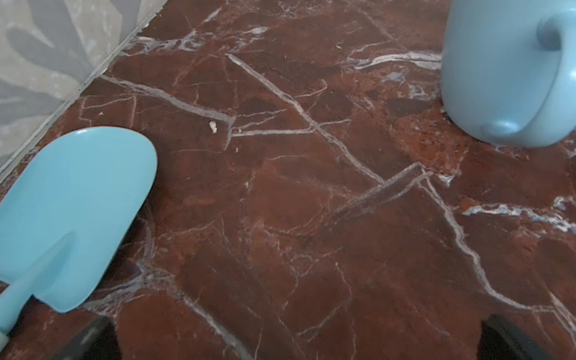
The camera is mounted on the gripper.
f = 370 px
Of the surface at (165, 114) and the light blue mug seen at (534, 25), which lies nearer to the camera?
the light blue mug seen at (534, 25)
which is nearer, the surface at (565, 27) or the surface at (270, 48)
the surface at (565, 27)
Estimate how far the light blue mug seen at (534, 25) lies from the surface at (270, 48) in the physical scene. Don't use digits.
seventeen centimetres
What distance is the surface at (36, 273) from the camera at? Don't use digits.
eighteen centimetres
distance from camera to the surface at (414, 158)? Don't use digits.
twenty-one centimetres
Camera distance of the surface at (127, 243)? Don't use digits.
twenty centimetres
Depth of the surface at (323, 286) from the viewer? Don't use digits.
eighteen centimetres
